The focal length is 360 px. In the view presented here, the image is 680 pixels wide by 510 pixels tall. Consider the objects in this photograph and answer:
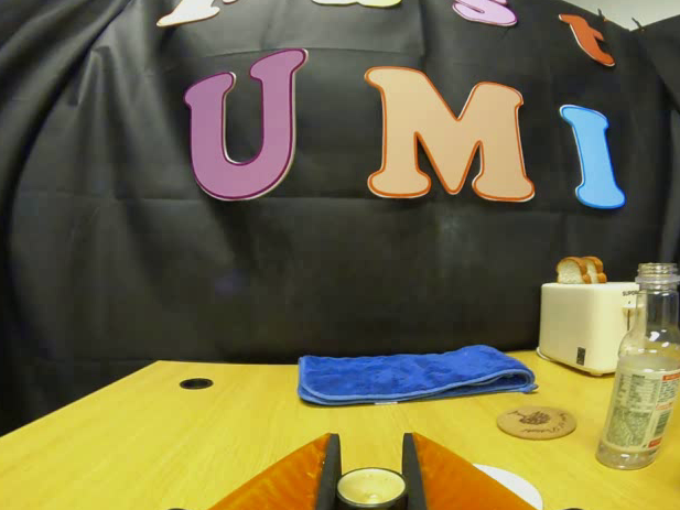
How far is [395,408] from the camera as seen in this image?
1.289ft

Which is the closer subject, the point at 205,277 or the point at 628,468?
the point at 628,468

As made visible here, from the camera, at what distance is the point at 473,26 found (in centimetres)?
63.3

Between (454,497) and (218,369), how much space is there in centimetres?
58.6

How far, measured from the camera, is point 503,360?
46.4 centimetres

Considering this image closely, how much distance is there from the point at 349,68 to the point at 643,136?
0.685m

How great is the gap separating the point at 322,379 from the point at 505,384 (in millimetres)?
255

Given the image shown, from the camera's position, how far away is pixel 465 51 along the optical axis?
622 millimetres

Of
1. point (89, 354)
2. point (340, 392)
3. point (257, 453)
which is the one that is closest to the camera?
point (257, 453)

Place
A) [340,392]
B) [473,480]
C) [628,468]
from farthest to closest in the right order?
1. [340,392]
2. [628,468]
3. [473,480]

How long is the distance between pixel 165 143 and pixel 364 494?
0.711 meters

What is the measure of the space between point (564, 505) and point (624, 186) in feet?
2.454

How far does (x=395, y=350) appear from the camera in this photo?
0.621 m

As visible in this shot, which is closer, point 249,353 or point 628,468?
point 628,468

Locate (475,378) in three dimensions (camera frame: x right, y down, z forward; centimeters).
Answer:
(18.0, 18.5, 41.8)

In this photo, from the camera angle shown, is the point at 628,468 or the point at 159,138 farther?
the point at 159,138

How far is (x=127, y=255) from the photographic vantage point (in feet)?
1.938

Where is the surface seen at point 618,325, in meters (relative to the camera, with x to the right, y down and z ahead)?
(0.409, 0.108, 0.391)

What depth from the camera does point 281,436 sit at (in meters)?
0.319

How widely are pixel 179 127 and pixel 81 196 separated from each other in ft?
0.810

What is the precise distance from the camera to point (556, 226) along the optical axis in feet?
2.000

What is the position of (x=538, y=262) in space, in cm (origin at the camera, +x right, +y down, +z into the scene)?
(38.5, 1.0, 61.0)

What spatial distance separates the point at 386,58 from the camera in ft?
2.009
